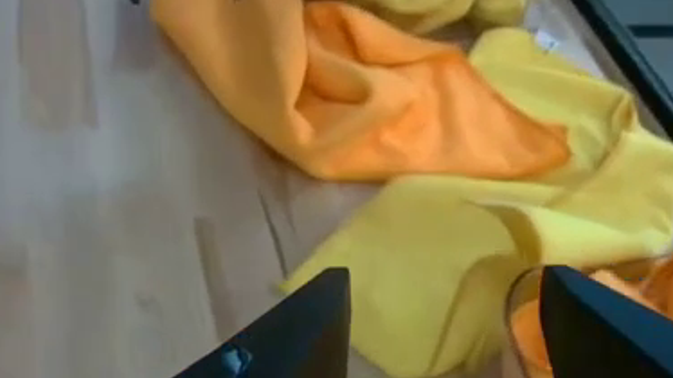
Q: The yellow towel @ (438, 243) should sit in the middle of the final image. Adding canvas is not allowed, only trimming: which side, right or left?
A: left
Q: Compared with panning right, does panning the camera left carry less or more chance of the yellow towel @ (438, 243) blocking the middle of the view?
A: less
